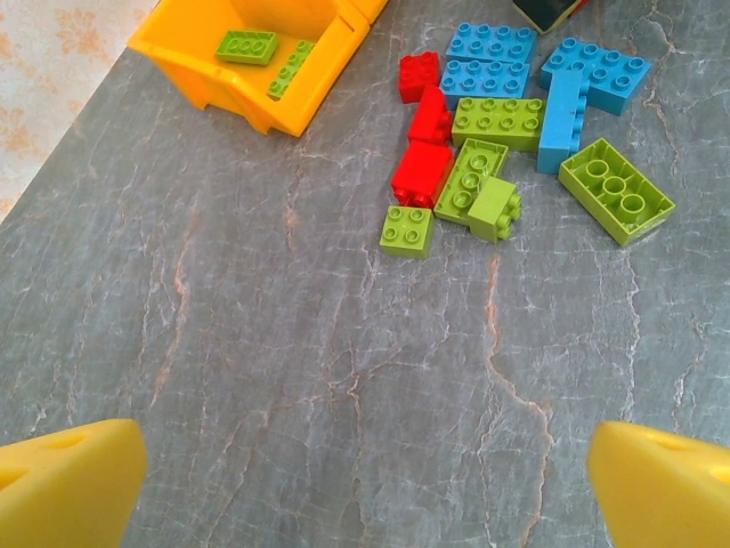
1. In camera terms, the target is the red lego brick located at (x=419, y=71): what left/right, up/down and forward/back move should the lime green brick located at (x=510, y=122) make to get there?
left 60 mm, up 54 mm, forward 38 mm
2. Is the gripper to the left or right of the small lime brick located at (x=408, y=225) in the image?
left
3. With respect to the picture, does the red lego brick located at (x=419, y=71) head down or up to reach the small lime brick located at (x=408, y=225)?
down
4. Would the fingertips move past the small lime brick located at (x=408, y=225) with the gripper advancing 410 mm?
yep
